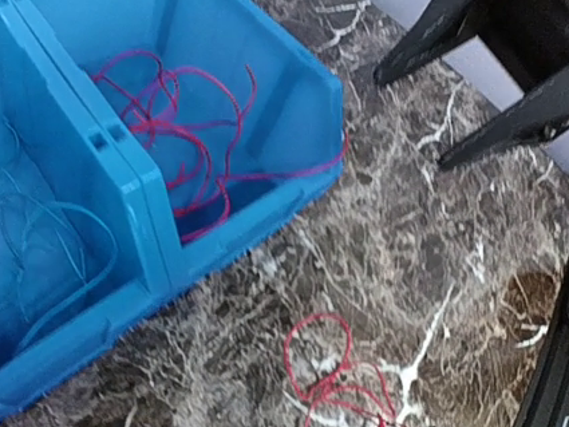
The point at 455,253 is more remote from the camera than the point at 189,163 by 53 mm.
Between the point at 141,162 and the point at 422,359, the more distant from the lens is the point at 422,359.
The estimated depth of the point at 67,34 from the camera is 324 mm.
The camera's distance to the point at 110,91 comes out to 359 mm.
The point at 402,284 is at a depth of 365 mm.
